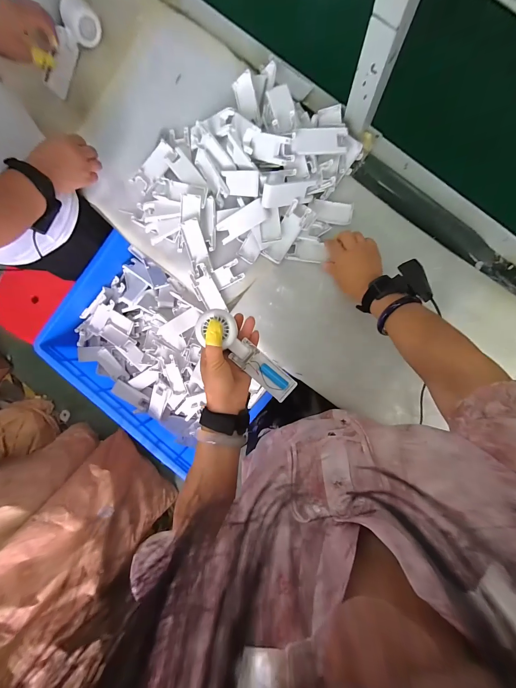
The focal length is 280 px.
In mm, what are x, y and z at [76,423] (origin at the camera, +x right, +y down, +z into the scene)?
(-881, 387, 1288)

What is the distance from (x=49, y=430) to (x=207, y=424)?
50.61 inches

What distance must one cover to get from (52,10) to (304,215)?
0.649m

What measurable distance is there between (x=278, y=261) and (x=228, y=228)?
0.381 feet

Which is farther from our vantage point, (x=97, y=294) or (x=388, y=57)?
(x=97, y=294)

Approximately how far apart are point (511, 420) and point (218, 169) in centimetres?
58.8

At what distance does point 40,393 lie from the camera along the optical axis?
1.334 m

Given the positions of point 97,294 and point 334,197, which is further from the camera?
point 97,294

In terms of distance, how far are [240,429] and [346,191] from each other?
47.9cm

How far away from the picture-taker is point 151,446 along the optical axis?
2.096 ft

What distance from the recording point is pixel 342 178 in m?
0.550

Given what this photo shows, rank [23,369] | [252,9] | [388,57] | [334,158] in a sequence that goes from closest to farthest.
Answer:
[388,57] → [334,158] → [252,9] → [23,369]

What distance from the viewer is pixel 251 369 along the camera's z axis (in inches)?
16.14

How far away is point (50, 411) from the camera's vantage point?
129.9 cm

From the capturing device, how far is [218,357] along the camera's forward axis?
367mm

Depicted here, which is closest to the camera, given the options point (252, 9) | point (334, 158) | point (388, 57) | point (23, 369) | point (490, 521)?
point (490, 521)

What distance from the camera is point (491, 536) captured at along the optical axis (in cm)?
19.2

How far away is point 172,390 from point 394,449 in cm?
52.4

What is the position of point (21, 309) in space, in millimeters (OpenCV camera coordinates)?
(-772, -107, 885)

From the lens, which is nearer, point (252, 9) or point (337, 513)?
point (337, 513)

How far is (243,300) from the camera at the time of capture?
0.570m

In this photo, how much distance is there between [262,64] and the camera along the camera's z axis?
566 mm

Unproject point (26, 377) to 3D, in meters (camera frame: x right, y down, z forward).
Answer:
(-1.162, 0.174, 1.343)
